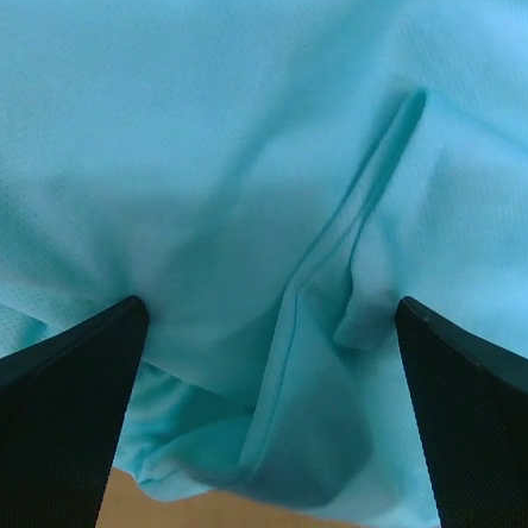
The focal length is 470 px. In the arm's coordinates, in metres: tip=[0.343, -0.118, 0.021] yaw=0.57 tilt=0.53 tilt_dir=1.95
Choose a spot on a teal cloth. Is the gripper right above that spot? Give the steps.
Teal cloth: pixel (269, 148)
Where the gripper would land: (267, 306)
Offset right in the image ≈ 0.001 m
Offset up in the image ≈ 0.050 m
Image right, in the arm's axes = (cos(yaw), sin(yaw)) = (cos(0.57), sin(0.57)) = (0.842, 0.540)
Image up, in the arm's axes = (-sin(yaw), cos(yaw)) = (-0.540, 0.842)
Move = offset right × image right + offset up × image up = 0.001 × (0.842, 0.540) + 0.050 × (-0.540, 0.842) = (-0.026, 0.043) m
Goal = tip + move = (0.343, -0.118) + (-0.026, 0.043) = (0.317, -0.075) m
Distance to move = √((-0.026)² + 0.043²) = 0.050 m
Lined up (within 0.02 m)? 0.050 ≥ 0.02, so no
